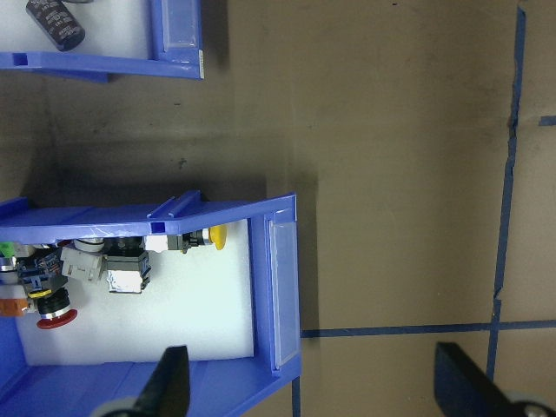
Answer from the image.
Is the spot at pixel column 380, row 215 out past 200 mm from the camera? Return JSON.
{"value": true}
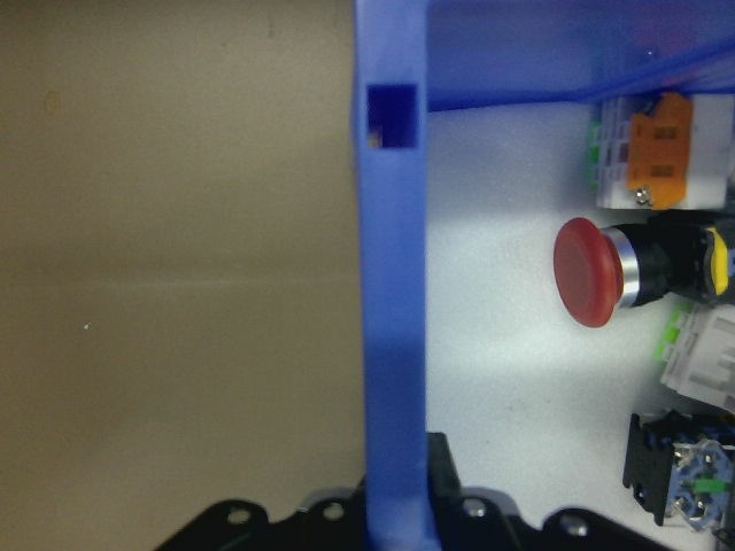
Is the spot at pixel column 151, row 489 out past 200 mm from the camera? Return JSON.
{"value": true}
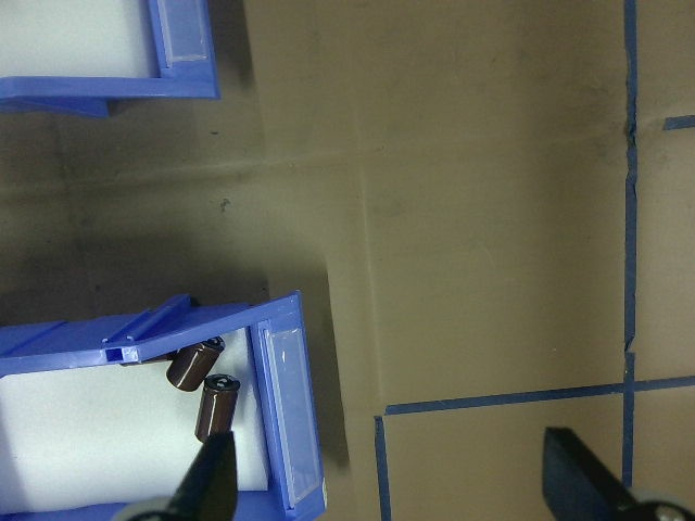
Is the spot at pixel column 200, row 151 out past 200 mm from the camera? Return JSON.
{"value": true}
